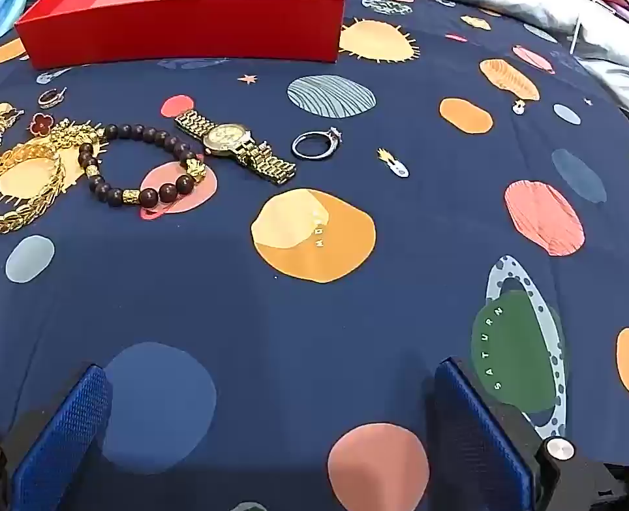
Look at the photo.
* **lens-to-spot at pixel (151,267) distance:** 14.1 centimeters
* **the spot at pixel (41,249) depth estimate:** 14.1 centimeters
* **direct distance the spot at pixel (421,242)–the spot at pixel (75,315):** 13.4 centimeters
* **the spot at pixel (502,31) distance from lens:** 35.3 centimeters
* **the spot at pixel (254,493) camera distance:** 9.8 centimeters
* **depth reading for the spot at pixel (75,315):** 12.6 centimeters
* **camera range to the spot at pixel (421,242):** 15.6 centimeters
* **depth at the spot at pixel (410,139):** 19.9 centimeters
